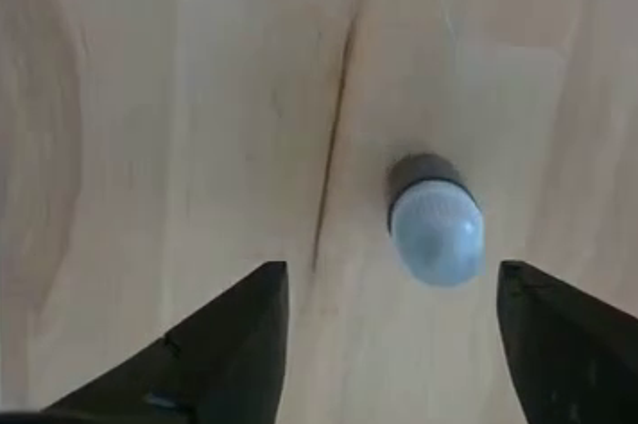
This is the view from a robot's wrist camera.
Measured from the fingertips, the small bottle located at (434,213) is 16 millimetres away.
